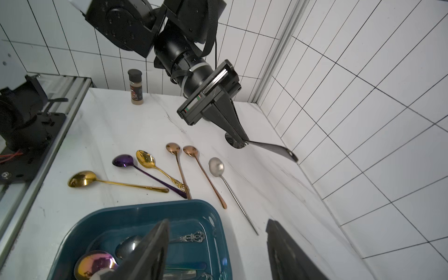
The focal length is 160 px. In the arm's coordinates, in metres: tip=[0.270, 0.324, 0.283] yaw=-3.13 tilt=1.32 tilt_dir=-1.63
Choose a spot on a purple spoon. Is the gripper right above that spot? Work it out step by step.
Purple spoon: pixel (123, 160)
Going straight down, the gripper lands: below the picture
Error right in the picture: about -0.169 m
Error up in the picture: about 0.221 m
Picture right, in the arm's axes = (cos(yaw), sin(yaw)) = (cos(-3.13), sin(-3.13)) = (-1.000, -0.012)
Picture up, in the arm's axes = (-sin(yaw), cos(yaw)) = (0.012, -1.000)
Move = error right * picture right + error up * picture up = -0.169 * (-1.000, -0.012) + 0.221 * (0.012, -1.000) = (0.172, -0.219) m
Target = tip + move = (0.270, 0.324) + (0.172, -0.219) = (0.442, 0.105) m
Length of the move = sqrt(0.172^2 + (-0.219)^2) = 0.278 m
Lined up (within 0.02 m)? 0.278 >= 0.02, so no
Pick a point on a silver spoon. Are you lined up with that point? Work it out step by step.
Silver spoon: pixel (215, 163)
Going straight down, the gripper lands: below the picture
Error right in the picture: about 0.063 m
Error up in the picture: about 0.258 m
Picture right, in the arm's axes = (cos(yaw), sin(yaw)) = (cos(-3.13), sin(-3.13)) = (-1.000, -0.012)
Picture up, in the arm's axes = (-sin(yaw), cos(yaw)) = (0.012, -1.000)
Move = error right * picture right + error up * picture up = 0.063 * (-1.000, -0.012) + 0.258 * (0.012, -1.000) = (-0.060, -0.259) m
Target = tip + move = (0.270, 0.324) + (-0.060, -0.259) = (0.210, 0.065) m
Length of the move = sqrt((-0.060)^2 + (-0.259)^2) = 0.266 m
Lined up (within 0.02 m)? 0.266 >= 0.02, so no
